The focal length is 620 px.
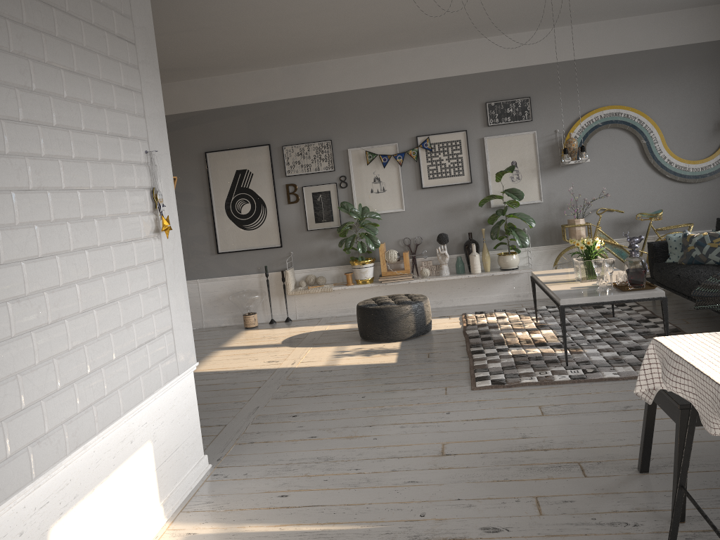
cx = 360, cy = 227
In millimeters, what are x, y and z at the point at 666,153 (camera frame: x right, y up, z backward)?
(3349, 806, -6789)

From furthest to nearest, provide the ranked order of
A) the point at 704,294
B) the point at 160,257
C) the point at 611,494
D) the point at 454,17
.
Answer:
the point at 454,17 → the point at 704,294 → the point at 160,257 → the point at 611,494

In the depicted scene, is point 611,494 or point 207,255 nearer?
point 611,494

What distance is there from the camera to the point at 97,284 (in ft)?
8.30

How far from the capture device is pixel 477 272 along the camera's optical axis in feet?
22.6

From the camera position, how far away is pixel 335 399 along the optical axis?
4.36 metres

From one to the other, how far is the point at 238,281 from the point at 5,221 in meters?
5.56

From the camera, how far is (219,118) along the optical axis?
7448mm

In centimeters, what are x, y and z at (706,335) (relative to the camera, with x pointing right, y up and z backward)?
(122, -38, -219)

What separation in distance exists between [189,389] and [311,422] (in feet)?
3.13

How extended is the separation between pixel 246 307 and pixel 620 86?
15.9ft

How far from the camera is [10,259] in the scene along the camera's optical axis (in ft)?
6.71

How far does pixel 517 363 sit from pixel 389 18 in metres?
3.28

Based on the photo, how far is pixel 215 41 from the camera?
5.87 metres

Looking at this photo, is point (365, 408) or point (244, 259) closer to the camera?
point (365, 408)

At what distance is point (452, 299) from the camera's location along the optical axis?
7224mm

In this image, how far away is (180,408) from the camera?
10.5 feet

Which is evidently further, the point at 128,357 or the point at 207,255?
the point at 207,255

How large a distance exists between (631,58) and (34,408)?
669 centimetres

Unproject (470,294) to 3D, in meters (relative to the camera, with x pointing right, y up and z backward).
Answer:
(1.27, -0.77, -7.21)

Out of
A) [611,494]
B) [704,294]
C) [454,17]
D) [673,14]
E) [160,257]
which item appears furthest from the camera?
[673,14]

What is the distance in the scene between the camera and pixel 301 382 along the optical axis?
4.86m

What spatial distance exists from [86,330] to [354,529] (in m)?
1.38
